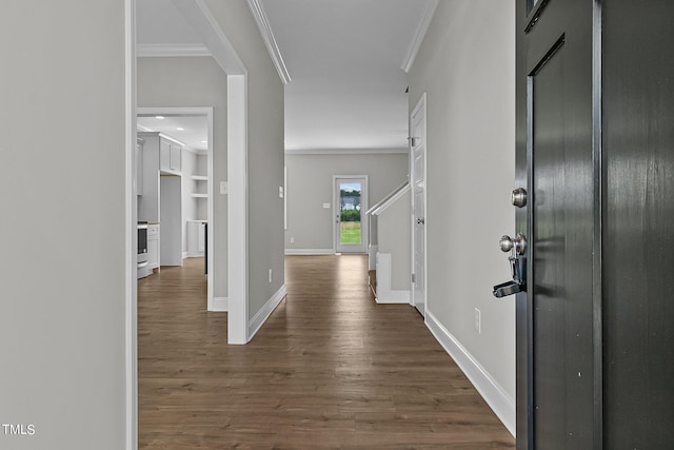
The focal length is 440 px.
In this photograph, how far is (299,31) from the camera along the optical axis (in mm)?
4000

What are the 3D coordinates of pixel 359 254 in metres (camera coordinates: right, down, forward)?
(0.58, 0.75, 11.20)

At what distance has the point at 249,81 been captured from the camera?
131 inches

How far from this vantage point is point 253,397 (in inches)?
88.1

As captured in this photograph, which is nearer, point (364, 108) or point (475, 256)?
point (475, 256)

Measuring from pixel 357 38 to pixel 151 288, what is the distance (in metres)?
4.09

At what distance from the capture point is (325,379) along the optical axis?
2.48m

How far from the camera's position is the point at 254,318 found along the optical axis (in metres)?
3.51

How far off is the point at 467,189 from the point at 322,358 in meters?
1.40

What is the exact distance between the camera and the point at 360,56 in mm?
4684

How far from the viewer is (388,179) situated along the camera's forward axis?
11.4m

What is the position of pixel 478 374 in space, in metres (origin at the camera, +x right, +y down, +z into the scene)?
(0.75, 0.79, 2.32)

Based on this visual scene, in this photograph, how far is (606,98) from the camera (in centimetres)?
67

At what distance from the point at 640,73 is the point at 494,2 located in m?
1.78

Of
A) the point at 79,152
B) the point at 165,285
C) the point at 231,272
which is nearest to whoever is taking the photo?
the point at 79,152

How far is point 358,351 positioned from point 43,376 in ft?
7.33

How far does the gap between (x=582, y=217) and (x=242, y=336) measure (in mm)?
2803

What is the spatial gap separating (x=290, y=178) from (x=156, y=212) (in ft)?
14.3

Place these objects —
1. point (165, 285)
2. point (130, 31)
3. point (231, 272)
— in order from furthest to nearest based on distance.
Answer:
point (165, 285) → point (231, 272) → point (130, 31)

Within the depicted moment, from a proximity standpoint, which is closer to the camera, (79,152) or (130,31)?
(79,152)

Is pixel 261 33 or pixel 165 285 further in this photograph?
pixel 165 285

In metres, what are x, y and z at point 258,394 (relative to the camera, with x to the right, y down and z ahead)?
(-0.41, 0.88, 2.28)

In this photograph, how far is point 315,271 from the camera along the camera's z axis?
759 centimetres
